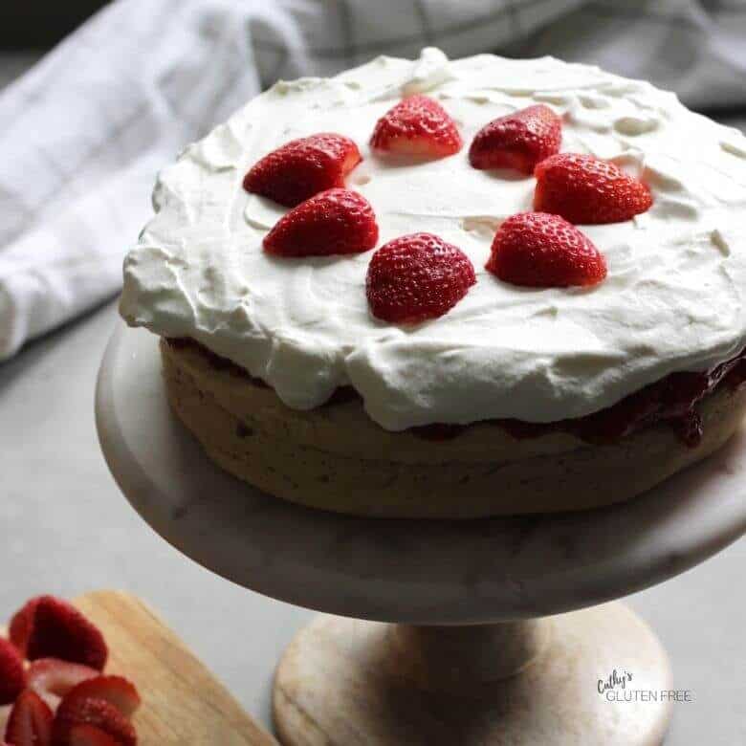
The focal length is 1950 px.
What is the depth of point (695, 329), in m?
0.575
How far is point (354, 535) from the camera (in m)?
0.591
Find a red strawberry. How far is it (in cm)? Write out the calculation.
Pixel: (303, 168)
Edge pixels: (245, 188), (357, 149)
Apparent size = sqrt((357 - 245)^2 + (188 - 149)^2) = 119 px
Physical size: about 3.9 cm
Depth = focal length * physical size / apparent size = 1950 * 3.9 / 119 = 63.9 cm
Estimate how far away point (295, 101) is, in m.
0.711
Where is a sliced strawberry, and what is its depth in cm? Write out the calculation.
Pixel: (544, 252)
Edge pixels: (493, 243), (605, 264)
Apparent size = sqrt((605 - 493)^2 + (264 - 243)^2) = 114 px
Physical size: about 3.5 cm
Depth = focal length * physical size / apparent size = 1950 * 3.5 / 114 = 59.9 cm
